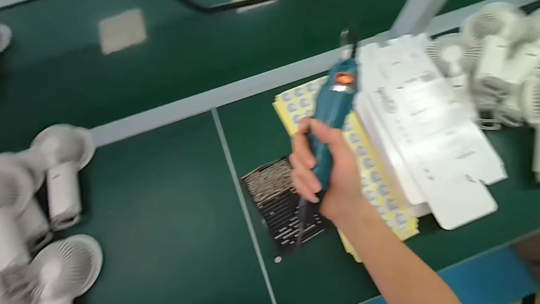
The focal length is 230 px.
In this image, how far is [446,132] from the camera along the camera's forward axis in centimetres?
37.6

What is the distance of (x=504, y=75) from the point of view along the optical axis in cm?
38.1

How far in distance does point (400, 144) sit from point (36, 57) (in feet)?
2.940

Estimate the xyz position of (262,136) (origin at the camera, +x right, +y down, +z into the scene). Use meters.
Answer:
(-0.016, -0.033, 0.494)

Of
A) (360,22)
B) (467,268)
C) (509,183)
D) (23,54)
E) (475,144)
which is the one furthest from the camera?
(467,268)

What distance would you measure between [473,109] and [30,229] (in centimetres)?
76.6

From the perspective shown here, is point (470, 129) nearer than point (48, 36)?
Yes

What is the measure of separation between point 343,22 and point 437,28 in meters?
0.519

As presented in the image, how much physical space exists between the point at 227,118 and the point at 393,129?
0.300 metres

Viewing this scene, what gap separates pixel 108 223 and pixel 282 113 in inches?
14.41

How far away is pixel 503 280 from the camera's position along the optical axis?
94.3 centimetres

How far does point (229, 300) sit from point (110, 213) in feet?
0.886

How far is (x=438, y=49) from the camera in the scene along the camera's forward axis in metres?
0.411

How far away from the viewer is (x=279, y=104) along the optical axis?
1.452ft

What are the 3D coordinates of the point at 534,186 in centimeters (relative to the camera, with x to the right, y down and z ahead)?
(44.6, 5.8, 38.2)

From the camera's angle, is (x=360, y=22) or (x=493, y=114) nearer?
(x=493, y=114)

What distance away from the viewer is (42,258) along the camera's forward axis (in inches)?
13.81

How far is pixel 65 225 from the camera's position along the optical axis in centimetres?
38.3

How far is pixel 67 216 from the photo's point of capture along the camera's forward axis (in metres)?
0.379

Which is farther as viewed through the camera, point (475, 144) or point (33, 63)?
point (33, 63)

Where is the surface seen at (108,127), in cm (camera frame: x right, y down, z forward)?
(-32.1, -4.9, 45.2)

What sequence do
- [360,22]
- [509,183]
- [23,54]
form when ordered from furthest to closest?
[360,22]
[23,54]
[509,183]

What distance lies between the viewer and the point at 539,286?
2.915ft
